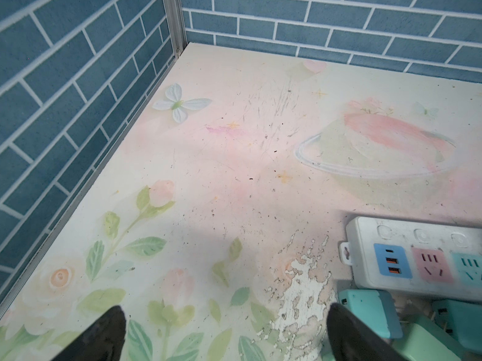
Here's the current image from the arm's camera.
how much further forward from the gripper tips to the pink socket near column 429, row 263
Answer in a sentence.
The approach depth from the fingertips to the pink socket near column 429, row 263 is about 4.4 inches.

Sideways, where's the pink socket near column 429, row 263 compared to the fingertips? Answer in a sentence.
Measured sideways from the fingers, the position of the pink socket near column 429, row 263 is 9.4 inches right.

